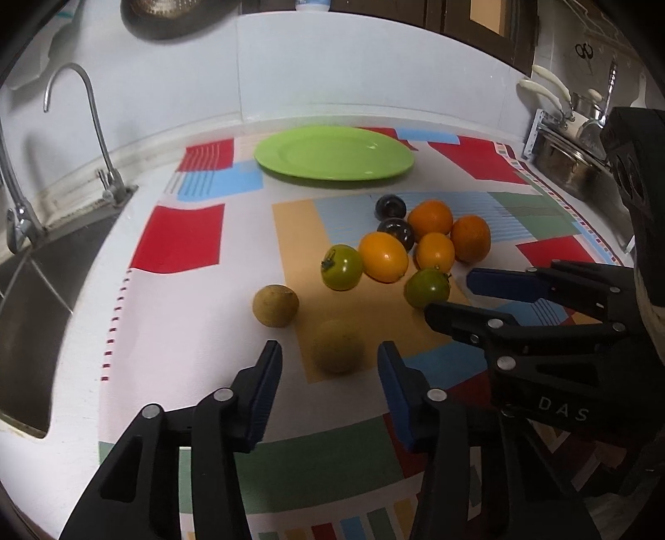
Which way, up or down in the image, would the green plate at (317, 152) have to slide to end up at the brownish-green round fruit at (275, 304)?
Down.

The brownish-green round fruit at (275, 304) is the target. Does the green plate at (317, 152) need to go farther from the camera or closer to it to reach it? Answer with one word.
Closer.

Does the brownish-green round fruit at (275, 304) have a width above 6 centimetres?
No.

